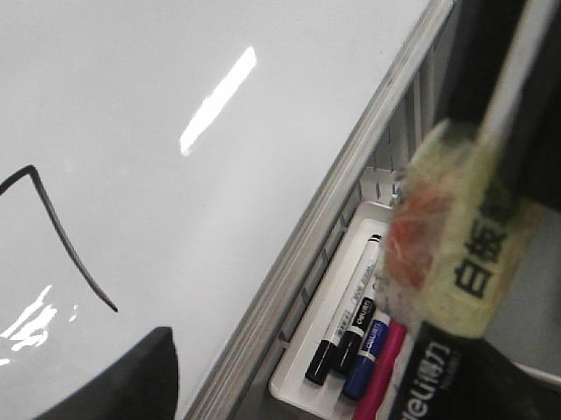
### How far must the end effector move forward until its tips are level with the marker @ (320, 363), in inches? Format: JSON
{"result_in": 8.8}

